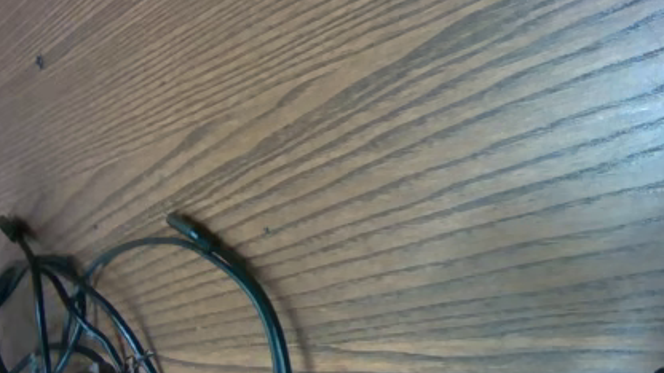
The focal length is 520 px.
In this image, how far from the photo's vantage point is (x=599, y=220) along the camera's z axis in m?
0.162

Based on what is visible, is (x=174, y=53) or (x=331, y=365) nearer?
(x=331, y=365)

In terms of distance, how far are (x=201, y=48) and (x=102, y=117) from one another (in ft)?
0.335

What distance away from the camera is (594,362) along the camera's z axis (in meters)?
0.164

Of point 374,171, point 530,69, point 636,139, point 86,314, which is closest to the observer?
point 636,139

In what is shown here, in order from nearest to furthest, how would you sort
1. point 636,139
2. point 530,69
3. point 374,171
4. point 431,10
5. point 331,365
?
point 636,139 → point 530,69 → point 431,10 → point 374,171 → point 331,365

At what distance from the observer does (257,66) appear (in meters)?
0.257

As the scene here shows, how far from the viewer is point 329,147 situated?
9.14 inches

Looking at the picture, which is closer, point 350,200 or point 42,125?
point 350,200

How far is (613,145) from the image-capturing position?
0.519 feet

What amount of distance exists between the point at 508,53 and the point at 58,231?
34.0 cm

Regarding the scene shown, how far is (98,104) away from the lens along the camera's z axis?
1.138 ft

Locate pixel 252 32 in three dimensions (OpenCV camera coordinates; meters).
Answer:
(-0.037, -0.074, 0.258)

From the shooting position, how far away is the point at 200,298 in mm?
295

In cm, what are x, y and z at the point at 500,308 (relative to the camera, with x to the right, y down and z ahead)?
(6.3, 4.5, 18.5)

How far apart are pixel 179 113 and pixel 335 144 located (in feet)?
0.361

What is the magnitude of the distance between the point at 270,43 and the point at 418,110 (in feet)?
0.288

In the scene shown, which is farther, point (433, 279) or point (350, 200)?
point (350, 200)

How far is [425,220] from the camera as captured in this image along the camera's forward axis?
0.203 metres

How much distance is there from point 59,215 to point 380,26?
0.286 m

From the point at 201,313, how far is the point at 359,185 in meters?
0.131

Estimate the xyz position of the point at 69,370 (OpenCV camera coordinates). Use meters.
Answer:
(-0.187, 0.133, 0.392)

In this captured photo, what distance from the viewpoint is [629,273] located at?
15.6 centimetres
